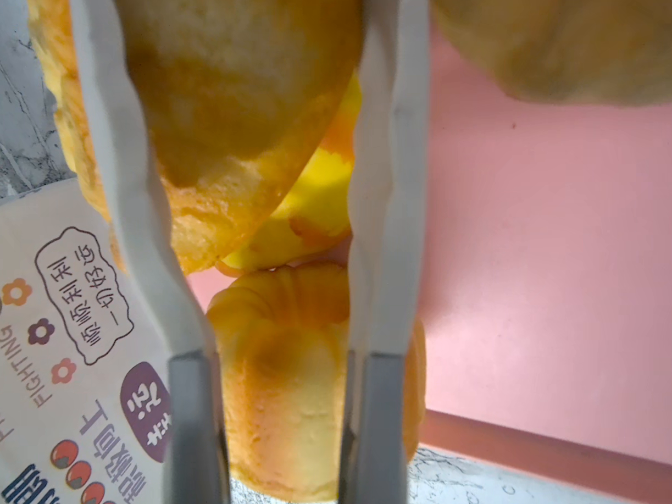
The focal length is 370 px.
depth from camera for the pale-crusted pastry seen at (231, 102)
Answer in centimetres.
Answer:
7.7 cm
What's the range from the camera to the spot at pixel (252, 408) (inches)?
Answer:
4.1 in
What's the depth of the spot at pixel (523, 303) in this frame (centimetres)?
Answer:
15.0 cm
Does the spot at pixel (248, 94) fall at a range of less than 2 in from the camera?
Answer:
no
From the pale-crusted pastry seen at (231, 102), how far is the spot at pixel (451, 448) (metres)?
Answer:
0.171 m
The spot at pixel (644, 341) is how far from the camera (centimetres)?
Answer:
14.1 cm
